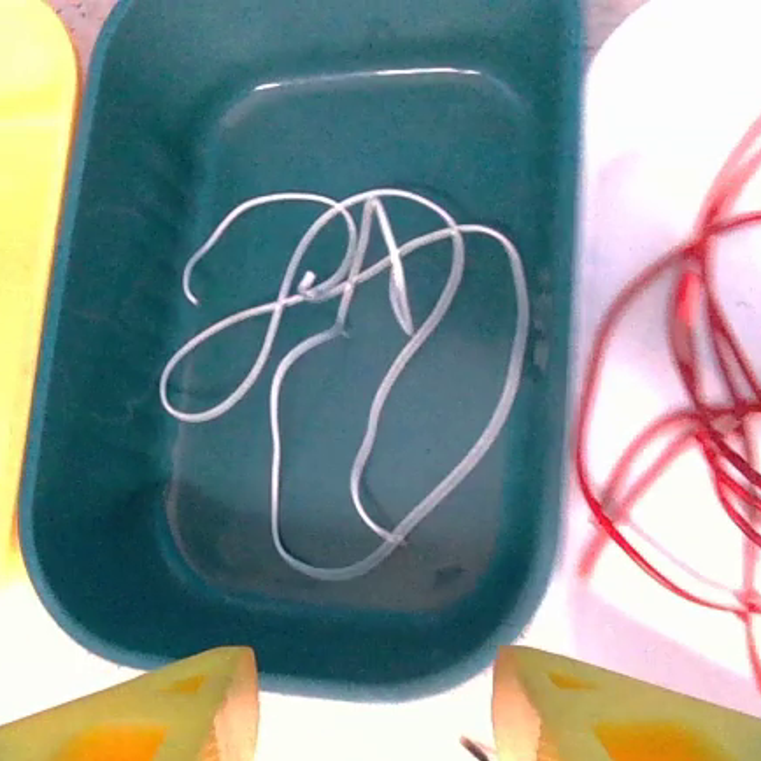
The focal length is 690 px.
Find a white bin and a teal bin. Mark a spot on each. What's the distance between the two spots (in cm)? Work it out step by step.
White bin: pixel (679, 106), depth ≈ 23.3 cm
Teal bin: pixel (83, 509), depth ≈ 23.1 cm
Difference in the image plane ≈ 24.5 cm
Depth difference = 23.3 − 23.1 = 0.2 cm
Straight-line distance = √(difference in the image plane² + depth difference²) = √(24.5² + 0.2²) = 24.5 cm
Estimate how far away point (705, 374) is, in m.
0.234
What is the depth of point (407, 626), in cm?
23.5
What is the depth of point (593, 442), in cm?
23.8
